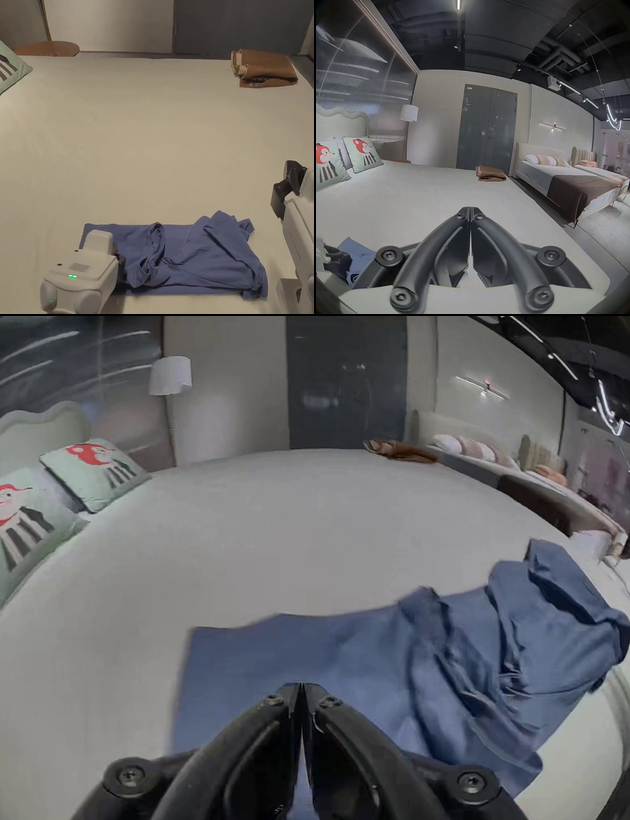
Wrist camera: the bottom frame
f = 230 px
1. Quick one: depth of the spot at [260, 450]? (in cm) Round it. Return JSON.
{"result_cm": 247}
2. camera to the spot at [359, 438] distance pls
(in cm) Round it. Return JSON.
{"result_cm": 260}
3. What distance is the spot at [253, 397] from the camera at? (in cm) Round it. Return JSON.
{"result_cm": 210}
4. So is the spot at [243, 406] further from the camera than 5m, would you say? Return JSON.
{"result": false}
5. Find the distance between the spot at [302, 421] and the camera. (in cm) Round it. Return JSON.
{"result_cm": 238}
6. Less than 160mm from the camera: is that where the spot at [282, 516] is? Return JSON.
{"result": false}
